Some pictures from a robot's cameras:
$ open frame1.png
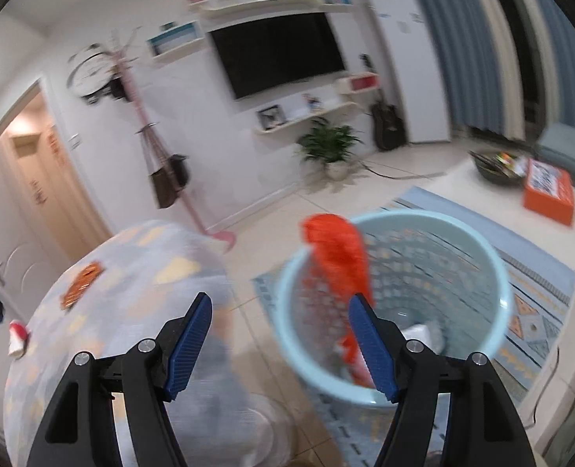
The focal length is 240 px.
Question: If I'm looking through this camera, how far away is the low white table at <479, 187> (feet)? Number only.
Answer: 2.1

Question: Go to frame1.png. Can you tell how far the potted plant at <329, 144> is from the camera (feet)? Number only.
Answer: 5.7

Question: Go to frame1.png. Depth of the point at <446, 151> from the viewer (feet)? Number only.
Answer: 5.9

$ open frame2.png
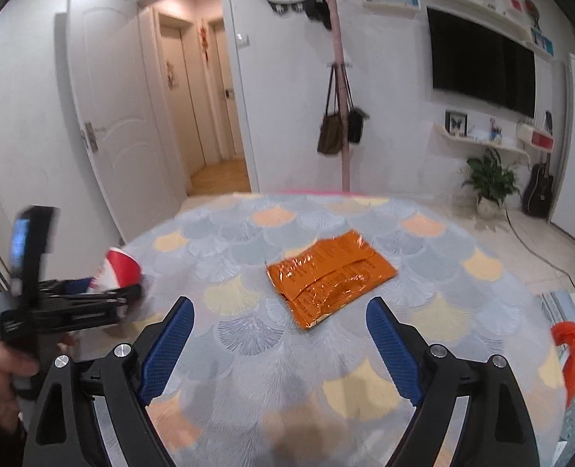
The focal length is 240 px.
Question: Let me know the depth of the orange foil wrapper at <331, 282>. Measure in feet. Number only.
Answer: 0.7

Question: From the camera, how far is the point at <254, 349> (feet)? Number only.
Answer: 0.6

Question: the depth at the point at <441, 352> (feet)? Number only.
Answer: 0.2

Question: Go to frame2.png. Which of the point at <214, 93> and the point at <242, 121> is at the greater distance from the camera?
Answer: point at <214, 93>

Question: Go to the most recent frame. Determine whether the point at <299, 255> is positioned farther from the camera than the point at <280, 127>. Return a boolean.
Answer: false

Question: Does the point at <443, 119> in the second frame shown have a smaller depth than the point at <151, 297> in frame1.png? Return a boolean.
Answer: false

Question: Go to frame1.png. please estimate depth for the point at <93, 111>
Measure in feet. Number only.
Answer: 3.7

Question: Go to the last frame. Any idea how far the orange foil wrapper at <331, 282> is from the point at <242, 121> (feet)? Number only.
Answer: 5.3

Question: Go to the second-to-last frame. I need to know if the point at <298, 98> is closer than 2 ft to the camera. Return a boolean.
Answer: false

